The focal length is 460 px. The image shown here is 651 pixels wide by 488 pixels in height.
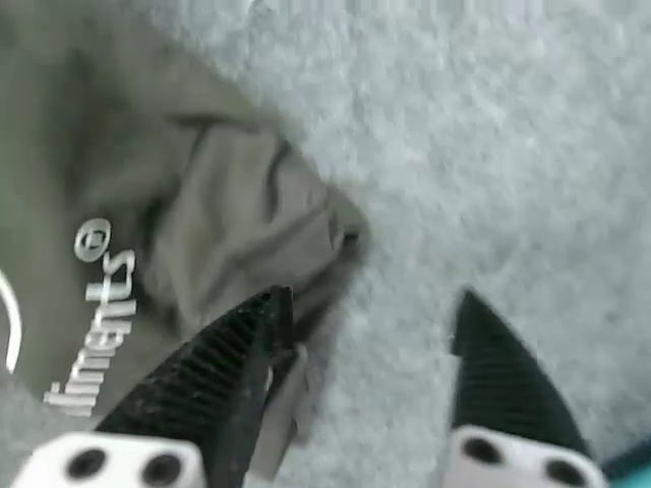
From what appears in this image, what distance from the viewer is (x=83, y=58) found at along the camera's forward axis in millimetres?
141

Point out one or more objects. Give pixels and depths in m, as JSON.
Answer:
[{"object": "dark shirt", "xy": [224, 193], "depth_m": 0.159}]

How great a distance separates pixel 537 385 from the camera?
95 millimetres

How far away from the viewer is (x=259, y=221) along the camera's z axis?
0.161 metres

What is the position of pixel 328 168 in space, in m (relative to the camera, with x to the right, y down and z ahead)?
(0.003, -0.024, 0.161)

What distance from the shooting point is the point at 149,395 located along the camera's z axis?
0.292 feet

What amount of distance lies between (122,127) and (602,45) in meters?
0.152

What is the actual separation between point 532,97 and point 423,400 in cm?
13.1

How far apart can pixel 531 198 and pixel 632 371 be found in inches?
3.73

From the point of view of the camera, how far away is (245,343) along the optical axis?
4.28 inches

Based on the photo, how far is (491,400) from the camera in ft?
0.296

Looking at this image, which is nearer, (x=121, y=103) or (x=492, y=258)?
(x=121, y=103)

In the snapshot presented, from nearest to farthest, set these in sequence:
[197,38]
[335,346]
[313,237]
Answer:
[197,38] < [313,237] < [335,346]

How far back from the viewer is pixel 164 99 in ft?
0.493

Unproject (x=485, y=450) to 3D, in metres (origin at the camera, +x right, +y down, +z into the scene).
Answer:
(0.027, 0.035, 0.076)

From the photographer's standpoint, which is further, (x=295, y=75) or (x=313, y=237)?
(x=313, y=237)

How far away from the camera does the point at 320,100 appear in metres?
0.151

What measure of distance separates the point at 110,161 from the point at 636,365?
0.716 ft
